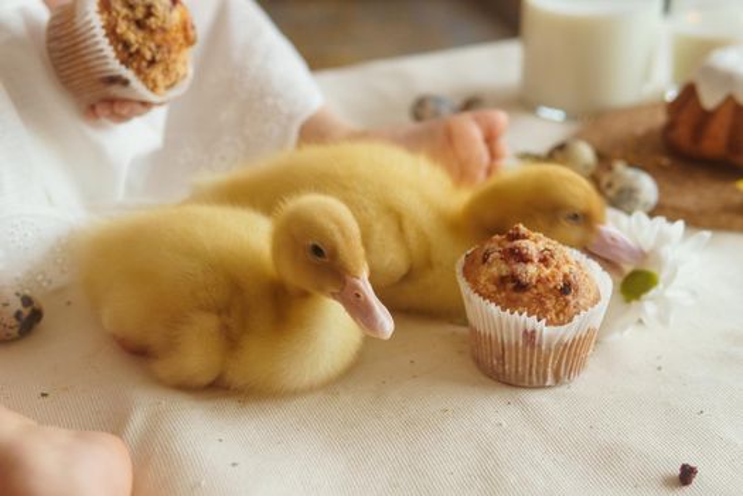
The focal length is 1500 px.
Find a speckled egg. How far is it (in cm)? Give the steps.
Pixel: (629, 189)
Opposite edges: (605, 176), (657, 203)
Apparent size = √((657 - 605)² + (203 - 176)²) = 59 px
Actual size ≈ 3.3 cm
Distance from the camera = focal length · actual size / apparent size = 1500 · 3.3 / 59 = 83.9 cm
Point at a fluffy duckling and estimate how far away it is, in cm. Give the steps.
Pixel: (419, 210)
Opposite edges: (198, 189), (627, 244)
Apparent size = √((627 - 198)² + (244 - 189)²) = 433 px
Actual size ≈ 20.6 cm
Distance from the camera = focal length · actual size / apparent size = 1500 · 20.6 / 433 = 71.4 cm
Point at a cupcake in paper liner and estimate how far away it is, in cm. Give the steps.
Pixel: (531, 308)
Opposite edges: (503, 235), (562, 383)
Apparent size = √((562 - 503)² + (383 - 235)²) = 159 px
Actual size ≈ 7.0 cm
Distance from the camera = focal length · actual size / apparent size = 1500 · 7.0 / 159 = 66.0 cm
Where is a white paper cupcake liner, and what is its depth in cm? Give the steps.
Pixel: (532, 336)
Opposite edges: (470, 343), (597, 329)
Apparent size = √((597 - 470)² + (343 - 329)²) = 128 px
Actual size ≈ 5.7 cm
Distance from the camera = focal length · actual size / apparent size = 1500 · 5.7 / 128 = 66.8 cm
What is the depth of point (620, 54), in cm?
99.5
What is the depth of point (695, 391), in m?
0.675
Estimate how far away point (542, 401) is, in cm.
66.9
